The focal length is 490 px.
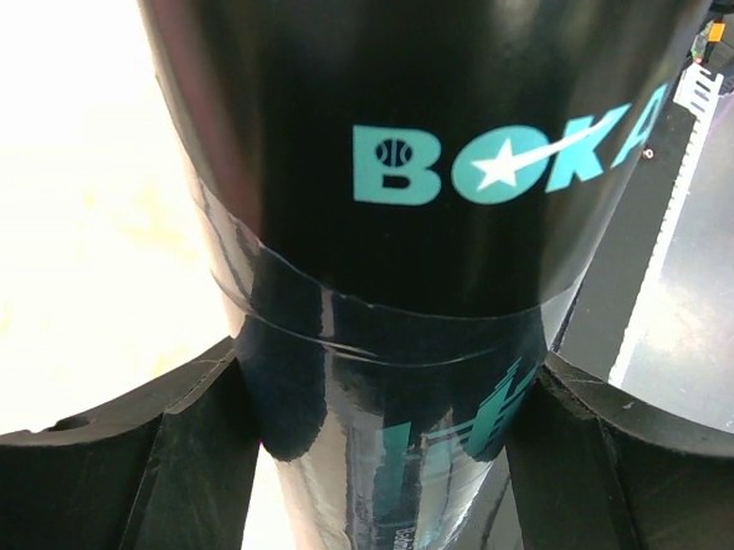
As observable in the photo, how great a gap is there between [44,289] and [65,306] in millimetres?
15

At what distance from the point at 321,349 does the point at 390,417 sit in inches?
0.75

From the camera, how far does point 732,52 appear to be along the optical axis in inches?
16.74

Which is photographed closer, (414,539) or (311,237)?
(311,237)

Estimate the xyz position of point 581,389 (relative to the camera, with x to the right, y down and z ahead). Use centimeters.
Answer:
(4.1, 2.2, 9.2)

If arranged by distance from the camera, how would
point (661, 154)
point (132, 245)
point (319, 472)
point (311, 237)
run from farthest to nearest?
point (661, 154) > point (132, 245) > point (319, 472) > point (311, 237)

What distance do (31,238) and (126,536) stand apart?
0.286 metres

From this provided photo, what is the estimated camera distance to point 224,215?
0.216 ft

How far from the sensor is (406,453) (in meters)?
0.091

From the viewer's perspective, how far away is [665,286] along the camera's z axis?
0.397m

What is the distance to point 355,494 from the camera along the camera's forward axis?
0.105m

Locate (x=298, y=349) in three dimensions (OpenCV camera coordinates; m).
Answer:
(-0.011, 0.012, 0.077)

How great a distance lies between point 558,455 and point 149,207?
29.0cm

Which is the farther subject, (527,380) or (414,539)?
(414,539)

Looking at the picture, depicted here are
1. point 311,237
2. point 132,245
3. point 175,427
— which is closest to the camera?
point 311,237

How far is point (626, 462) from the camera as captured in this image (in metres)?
0.066

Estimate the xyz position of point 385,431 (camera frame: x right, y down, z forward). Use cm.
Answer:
(0.3, 2.8, 8.6)

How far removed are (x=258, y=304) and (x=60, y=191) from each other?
28.7 cm

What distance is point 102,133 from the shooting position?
30.5cm

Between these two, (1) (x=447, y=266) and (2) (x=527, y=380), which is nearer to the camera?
(1) (x=447, y=266)

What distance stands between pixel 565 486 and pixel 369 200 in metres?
0.069

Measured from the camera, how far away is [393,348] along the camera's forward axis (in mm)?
71

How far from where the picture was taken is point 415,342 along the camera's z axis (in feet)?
0.229
